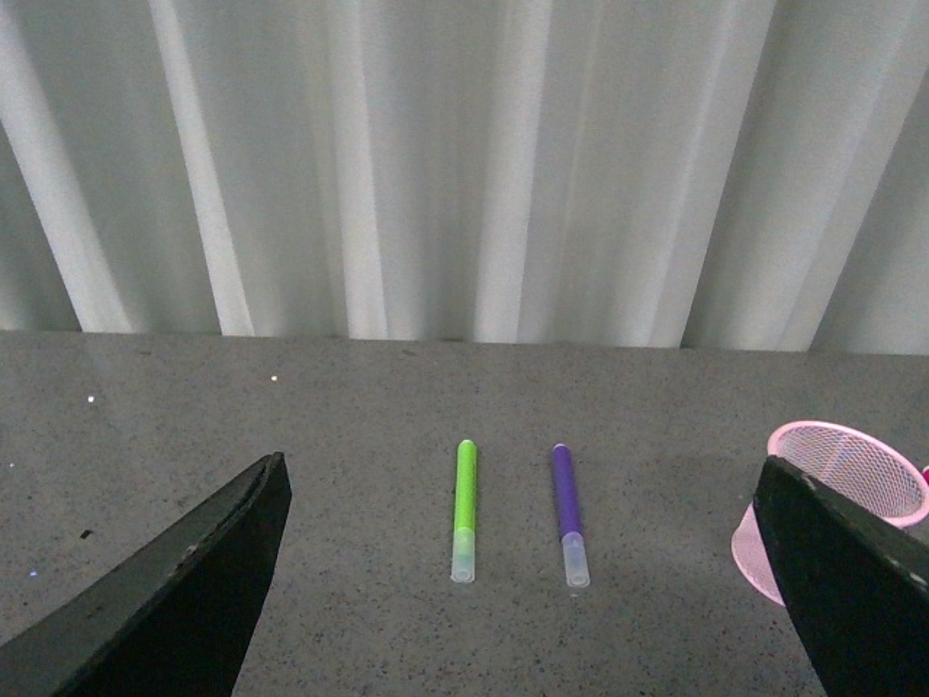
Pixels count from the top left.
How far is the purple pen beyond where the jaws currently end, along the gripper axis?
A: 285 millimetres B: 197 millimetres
A
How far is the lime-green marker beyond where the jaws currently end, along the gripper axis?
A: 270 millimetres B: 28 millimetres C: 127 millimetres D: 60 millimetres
A
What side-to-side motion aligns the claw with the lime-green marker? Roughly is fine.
left by 7 millimetres
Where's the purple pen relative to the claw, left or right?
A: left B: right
B
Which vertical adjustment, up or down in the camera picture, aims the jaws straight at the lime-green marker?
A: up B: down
B
